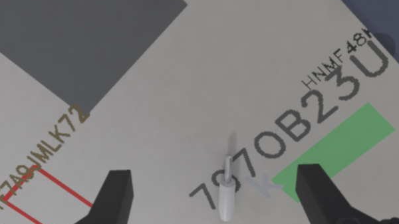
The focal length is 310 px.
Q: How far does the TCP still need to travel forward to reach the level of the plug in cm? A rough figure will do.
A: About 3 cm.
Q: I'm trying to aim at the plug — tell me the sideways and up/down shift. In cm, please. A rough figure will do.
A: Right: 1 cm, then down: 3 cm.
